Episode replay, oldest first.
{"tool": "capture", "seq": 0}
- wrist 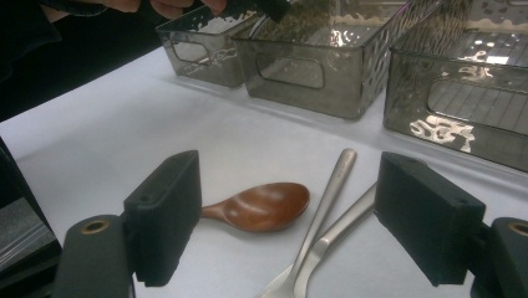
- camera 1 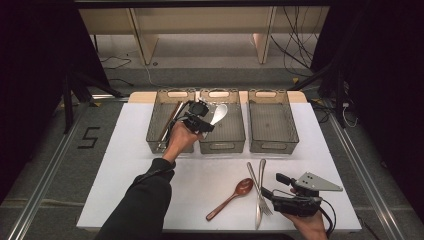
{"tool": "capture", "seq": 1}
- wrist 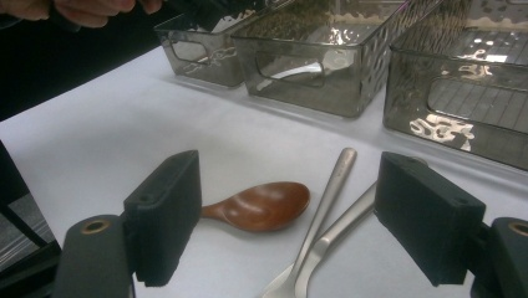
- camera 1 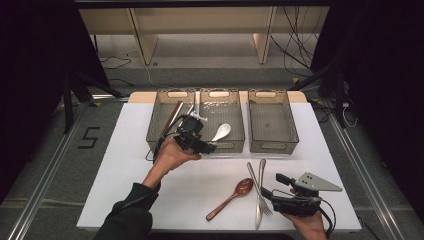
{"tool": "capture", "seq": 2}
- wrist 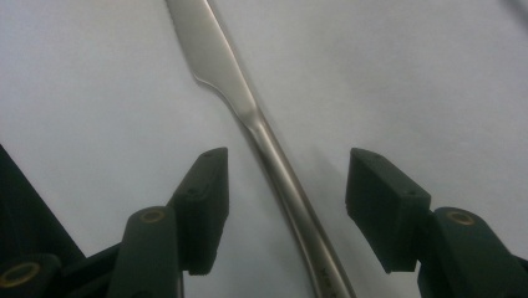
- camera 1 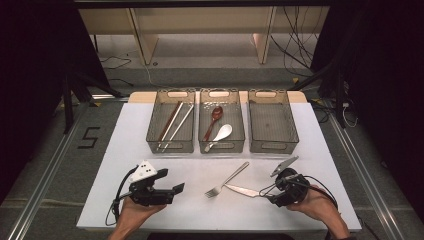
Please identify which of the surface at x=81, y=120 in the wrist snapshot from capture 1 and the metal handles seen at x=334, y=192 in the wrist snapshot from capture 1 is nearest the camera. The metal handles seen at x=334, y=192 in the wrist snapshot from capture 1.
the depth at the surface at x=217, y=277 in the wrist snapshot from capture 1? 179 millimeters.
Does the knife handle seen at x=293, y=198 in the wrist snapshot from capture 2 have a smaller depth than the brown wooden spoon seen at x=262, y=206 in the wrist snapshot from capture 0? Yes.
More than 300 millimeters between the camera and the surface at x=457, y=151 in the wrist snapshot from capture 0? No.
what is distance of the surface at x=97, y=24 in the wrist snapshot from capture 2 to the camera 134 millimeters.
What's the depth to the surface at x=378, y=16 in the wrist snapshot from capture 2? 128 millimeters.
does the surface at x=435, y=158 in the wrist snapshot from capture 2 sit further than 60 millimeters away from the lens Yes.
